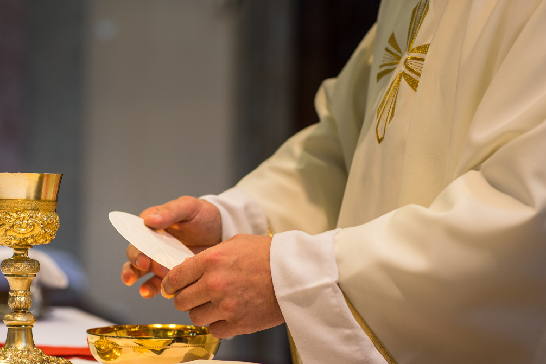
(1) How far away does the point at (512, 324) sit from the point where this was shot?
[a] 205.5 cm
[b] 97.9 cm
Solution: b
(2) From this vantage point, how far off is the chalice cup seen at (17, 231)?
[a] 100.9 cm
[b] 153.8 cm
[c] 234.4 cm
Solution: a
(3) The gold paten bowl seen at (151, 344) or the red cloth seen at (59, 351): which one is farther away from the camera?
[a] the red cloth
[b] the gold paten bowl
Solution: a
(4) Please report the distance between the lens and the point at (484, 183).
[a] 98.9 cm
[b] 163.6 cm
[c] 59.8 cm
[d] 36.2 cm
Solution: a
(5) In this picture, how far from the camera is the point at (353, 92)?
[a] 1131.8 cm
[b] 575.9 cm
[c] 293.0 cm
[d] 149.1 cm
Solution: d
